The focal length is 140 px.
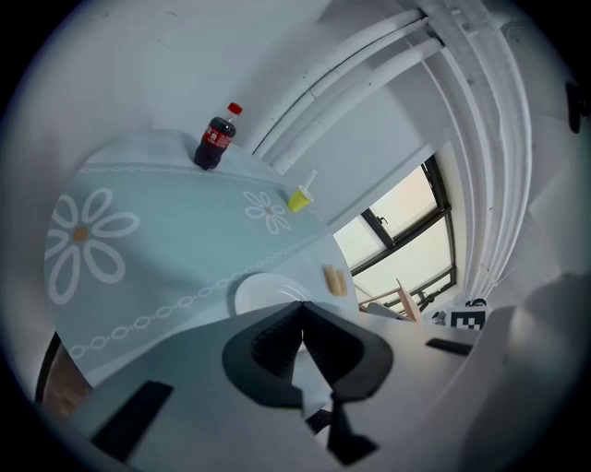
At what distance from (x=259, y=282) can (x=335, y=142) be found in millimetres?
849

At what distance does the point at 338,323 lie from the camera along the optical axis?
7.2cm

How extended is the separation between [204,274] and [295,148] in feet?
2.056

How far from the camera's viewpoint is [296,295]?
9.90 inches

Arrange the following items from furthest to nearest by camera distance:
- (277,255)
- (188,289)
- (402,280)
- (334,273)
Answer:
(402,280) → (334,273) → (277,255) → (188,289)

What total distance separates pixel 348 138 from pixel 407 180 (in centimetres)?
87.5

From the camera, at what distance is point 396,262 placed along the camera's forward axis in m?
1.737

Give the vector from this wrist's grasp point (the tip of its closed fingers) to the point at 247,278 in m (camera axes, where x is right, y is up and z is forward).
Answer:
(-0.081, -0.009, 0.083)

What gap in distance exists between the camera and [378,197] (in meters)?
0.914

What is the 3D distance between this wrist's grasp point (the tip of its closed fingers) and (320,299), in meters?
0.224

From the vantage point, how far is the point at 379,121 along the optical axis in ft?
2.001

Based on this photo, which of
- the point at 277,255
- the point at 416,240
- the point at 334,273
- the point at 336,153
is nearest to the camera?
the point at 277,255

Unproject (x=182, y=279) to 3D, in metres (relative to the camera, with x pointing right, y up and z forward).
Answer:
(-0.140, -0.054, 0.139)

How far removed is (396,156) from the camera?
730 millimetres

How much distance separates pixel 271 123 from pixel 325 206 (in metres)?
0.640

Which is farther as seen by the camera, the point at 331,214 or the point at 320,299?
the point at 331,214

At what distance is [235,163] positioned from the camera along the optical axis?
1.298 feet

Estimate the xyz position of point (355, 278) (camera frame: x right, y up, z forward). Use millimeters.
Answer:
(874, -647, 1962)

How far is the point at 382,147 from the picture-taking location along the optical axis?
70.6cm

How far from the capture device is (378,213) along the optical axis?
4.476 ft

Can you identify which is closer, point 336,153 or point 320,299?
point 320,299

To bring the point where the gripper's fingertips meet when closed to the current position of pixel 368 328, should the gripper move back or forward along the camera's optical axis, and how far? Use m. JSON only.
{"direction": "back", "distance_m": 0.046}

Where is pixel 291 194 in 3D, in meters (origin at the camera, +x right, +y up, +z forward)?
(-0.024, 0.175, 0.578)

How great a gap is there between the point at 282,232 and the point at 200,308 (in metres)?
0.254

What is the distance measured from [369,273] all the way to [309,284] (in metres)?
1.934

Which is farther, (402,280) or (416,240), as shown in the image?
(402,280)

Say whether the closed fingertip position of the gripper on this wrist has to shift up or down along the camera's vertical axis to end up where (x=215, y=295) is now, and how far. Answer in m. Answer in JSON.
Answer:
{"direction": "down", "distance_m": 0.025}
